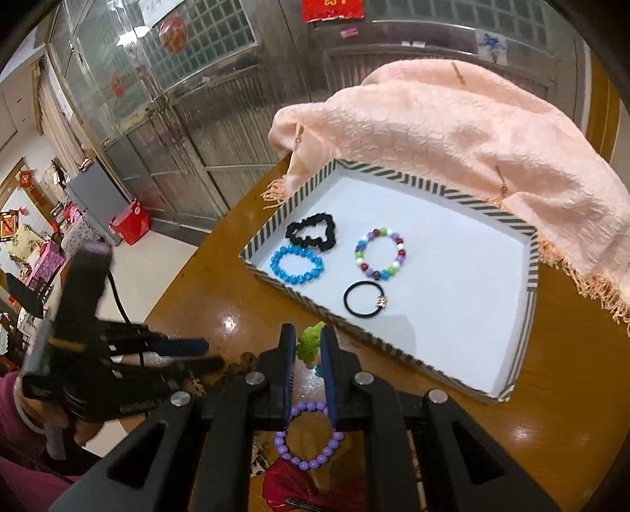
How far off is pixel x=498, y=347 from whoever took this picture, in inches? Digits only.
7.1

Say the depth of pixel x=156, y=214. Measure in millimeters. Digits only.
2129

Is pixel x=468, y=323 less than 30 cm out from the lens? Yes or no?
Yes.

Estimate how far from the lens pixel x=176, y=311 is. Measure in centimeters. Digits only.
31.6

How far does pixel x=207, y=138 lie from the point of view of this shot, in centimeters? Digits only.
96.4

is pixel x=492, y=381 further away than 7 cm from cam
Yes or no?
Yes.

